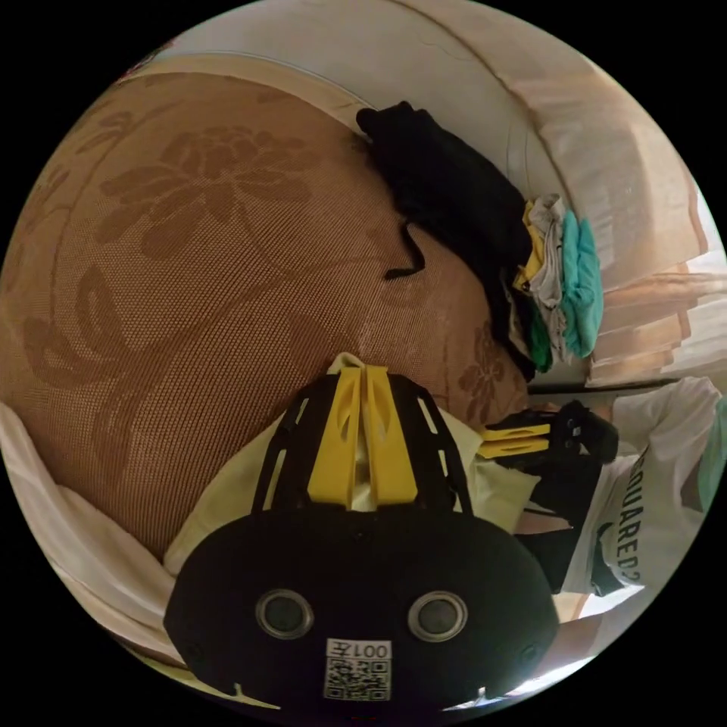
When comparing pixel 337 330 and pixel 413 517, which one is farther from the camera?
pixel 337 330

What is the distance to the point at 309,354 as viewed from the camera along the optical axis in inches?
7.44

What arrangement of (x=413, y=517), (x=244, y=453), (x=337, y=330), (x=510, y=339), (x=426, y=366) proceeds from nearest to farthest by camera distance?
(x=413, y=517) < (x=244, y=453) < (x=337, y=330) < (x=426, y=366) < (x=510, y=339)

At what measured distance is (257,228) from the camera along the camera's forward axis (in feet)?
0.516

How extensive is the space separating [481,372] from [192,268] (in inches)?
18.50

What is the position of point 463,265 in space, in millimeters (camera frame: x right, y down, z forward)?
(184, -202, 361)

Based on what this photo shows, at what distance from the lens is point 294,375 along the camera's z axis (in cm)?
17.9

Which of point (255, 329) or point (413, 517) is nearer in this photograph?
point (413, 517)

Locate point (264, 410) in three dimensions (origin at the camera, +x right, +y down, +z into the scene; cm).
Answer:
(-8.5, 3.3, 16.1)

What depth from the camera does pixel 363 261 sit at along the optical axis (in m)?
0.230

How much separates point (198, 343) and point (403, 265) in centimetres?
25.6

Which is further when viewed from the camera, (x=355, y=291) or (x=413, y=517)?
(x=355, y=291)

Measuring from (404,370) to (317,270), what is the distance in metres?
0.151

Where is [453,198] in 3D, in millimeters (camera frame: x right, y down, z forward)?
(134, -268, 254)

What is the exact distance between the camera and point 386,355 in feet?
0.801

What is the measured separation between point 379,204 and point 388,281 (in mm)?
126

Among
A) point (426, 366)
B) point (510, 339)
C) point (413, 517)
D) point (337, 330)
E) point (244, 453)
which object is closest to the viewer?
point (413, 517)

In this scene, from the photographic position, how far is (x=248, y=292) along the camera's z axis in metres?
0.157

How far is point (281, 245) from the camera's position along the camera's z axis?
0.568 ft

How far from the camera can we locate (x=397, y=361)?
0.832ft

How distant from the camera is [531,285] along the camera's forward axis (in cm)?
36.5

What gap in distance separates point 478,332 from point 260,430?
0.407 meters

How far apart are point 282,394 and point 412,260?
24.9 cm
